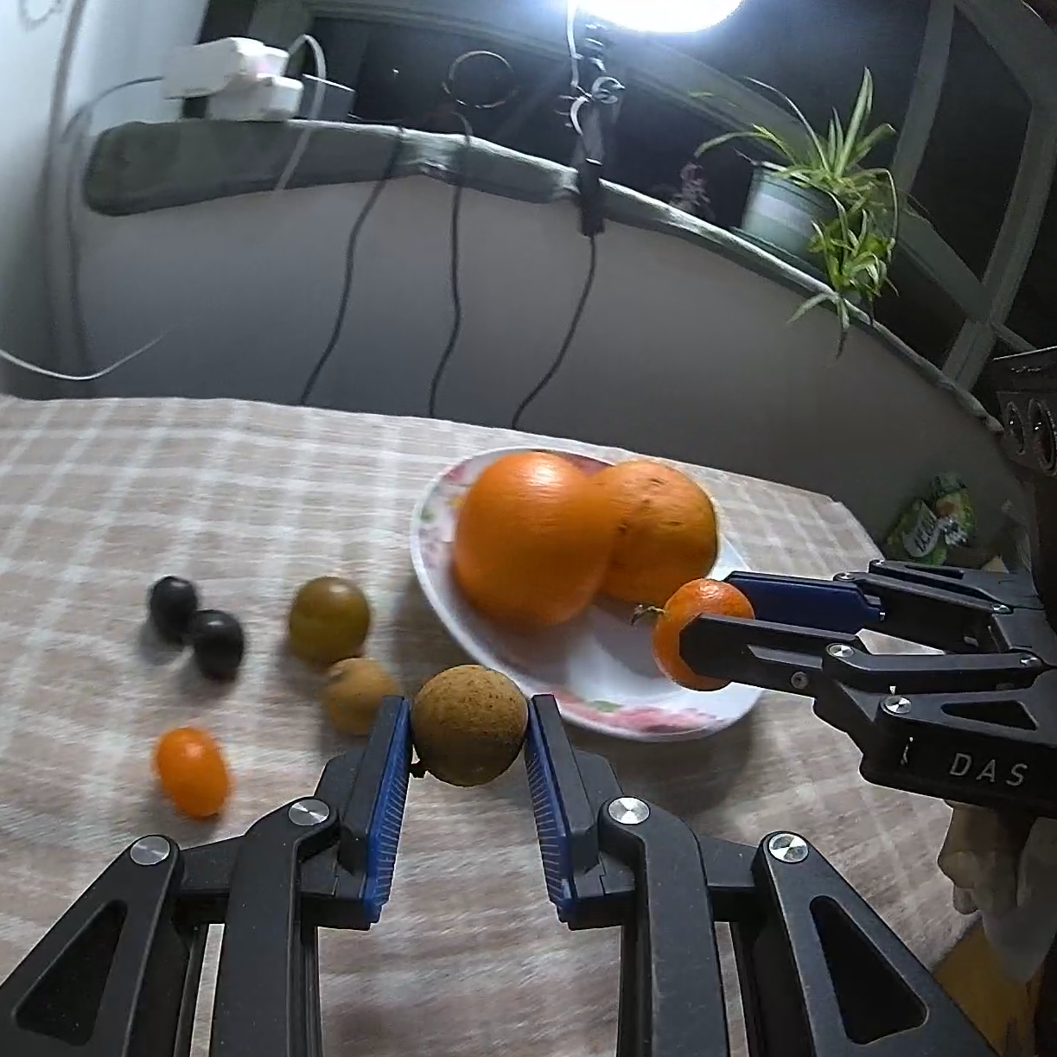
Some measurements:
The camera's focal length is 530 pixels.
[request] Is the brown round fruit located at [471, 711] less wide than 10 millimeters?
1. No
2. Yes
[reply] 1
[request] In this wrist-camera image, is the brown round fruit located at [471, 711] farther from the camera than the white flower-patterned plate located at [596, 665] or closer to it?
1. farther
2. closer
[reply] 2
